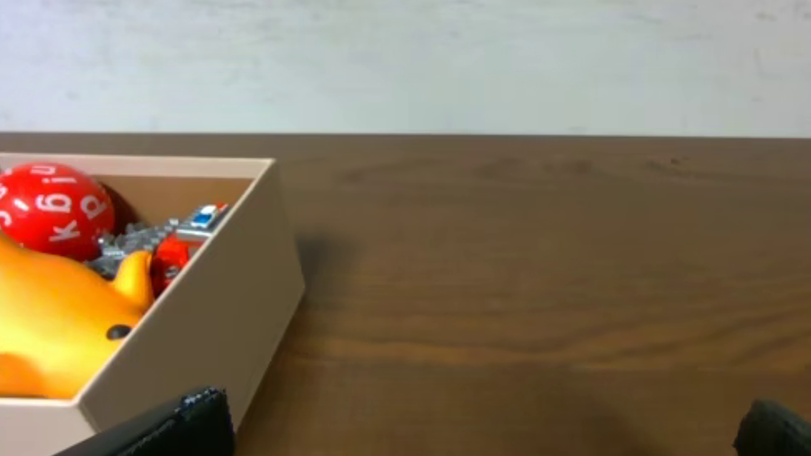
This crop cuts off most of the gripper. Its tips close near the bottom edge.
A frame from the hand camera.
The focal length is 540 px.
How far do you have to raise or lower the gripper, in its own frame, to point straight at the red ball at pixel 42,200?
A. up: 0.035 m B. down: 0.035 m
B. down: 0.035 m
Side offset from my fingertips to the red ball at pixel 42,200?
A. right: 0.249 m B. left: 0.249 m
B. left: 0.249 m
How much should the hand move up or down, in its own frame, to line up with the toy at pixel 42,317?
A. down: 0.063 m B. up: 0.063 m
A. down: 0.063 m
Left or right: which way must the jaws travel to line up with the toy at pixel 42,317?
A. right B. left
B. left
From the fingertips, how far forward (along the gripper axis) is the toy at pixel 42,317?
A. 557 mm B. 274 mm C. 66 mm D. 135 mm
D. 135 mm
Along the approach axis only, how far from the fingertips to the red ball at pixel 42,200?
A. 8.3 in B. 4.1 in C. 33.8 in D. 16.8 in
A. 8.3 in
